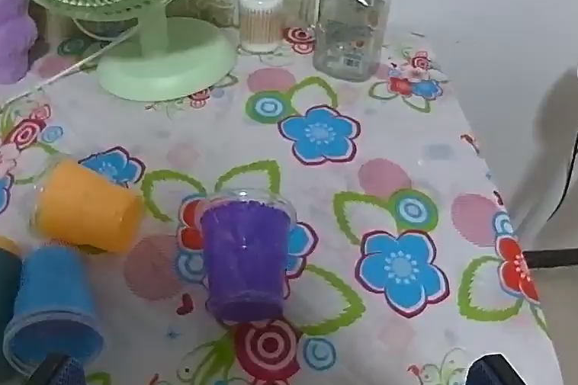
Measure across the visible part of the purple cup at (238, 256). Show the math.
True span ≈ 6.0 cm
Edge pixels: (203, 259), (287, 253)
Span in the image = √((287 - 203)² + (259 - 253)²) = 84 px
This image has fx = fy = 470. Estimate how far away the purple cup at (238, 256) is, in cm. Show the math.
Depth = focal length · true span / span in the image = 470 · 6.0 / 84 = 33.6 cm
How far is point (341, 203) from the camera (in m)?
0.427
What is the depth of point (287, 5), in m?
0.605
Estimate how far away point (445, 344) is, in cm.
34.2
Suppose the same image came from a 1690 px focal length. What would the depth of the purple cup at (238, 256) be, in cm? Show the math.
Depth = focal length · true span / span in the image = 1690 · 6.0 / 84 = 120.7 cm
